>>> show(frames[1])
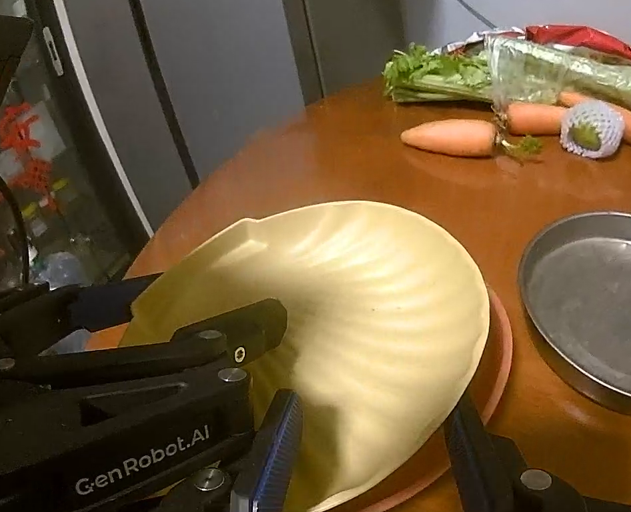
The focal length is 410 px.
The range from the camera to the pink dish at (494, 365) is 0.158 m.
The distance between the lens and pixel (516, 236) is 0.240 m.
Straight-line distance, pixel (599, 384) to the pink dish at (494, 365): 0.047 m.
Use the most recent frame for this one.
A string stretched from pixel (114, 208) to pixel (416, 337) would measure 1.717 m.
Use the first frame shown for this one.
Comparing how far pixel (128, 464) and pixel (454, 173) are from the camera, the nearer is pixel (128, 464).
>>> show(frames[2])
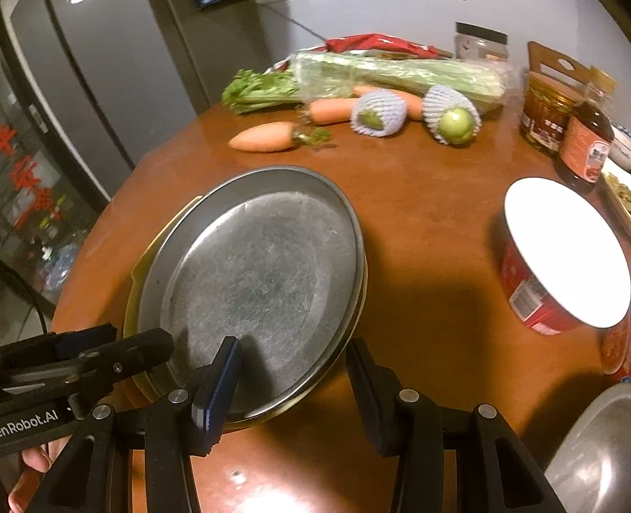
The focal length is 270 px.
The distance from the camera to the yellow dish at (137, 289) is 0.148 m.
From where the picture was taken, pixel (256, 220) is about 0.157 m away.
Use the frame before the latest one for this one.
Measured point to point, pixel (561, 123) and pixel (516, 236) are 0.159 m apart.
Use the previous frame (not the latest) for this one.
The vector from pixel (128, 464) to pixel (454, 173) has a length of 0.306 m.
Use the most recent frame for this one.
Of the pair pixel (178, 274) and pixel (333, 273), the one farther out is pixel (178, 274).
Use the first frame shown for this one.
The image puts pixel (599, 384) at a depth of 0.130 m.
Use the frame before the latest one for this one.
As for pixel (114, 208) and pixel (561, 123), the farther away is pixel (114, 208).
